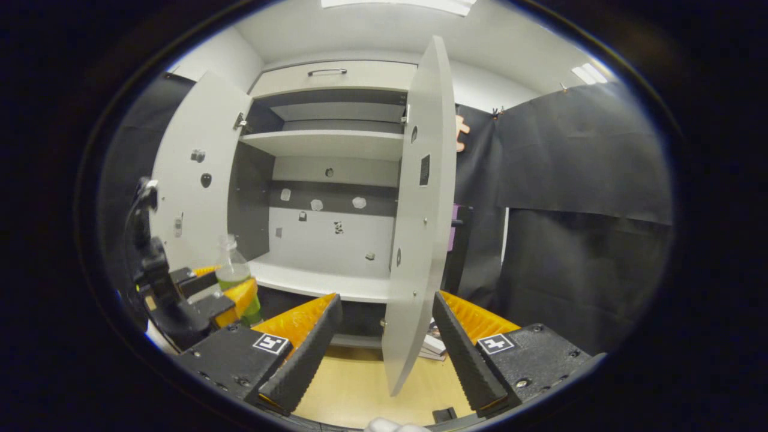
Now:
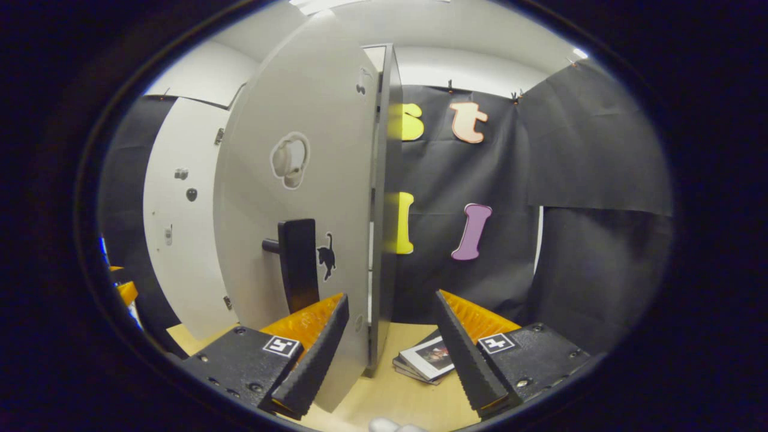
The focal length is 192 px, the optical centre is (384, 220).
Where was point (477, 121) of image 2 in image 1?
[461, 132]
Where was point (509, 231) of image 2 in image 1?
[480, 228]
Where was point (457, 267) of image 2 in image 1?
hidden
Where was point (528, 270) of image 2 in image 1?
[496, 262]
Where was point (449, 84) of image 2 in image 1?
hidden
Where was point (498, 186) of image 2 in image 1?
[472, 190]
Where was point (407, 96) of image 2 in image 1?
hidden
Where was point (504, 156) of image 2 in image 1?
[479, 164]
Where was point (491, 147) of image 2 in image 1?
[469, 156]
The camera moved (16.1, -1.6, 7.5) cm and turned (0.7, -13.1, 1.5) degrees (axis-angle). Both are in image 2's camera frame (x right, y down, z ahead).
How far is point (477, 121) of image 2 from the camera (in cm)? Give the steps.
Same point in image 1: (461, 132)
Lens distortion: too large to triangulate
Depth ≈ 73.7 cm
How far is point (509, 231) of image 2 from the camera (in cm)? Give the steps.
Same point in image 1: (480, 228)
Lens distortion: too large to triangulate
Depth ≈ 75.4 cm
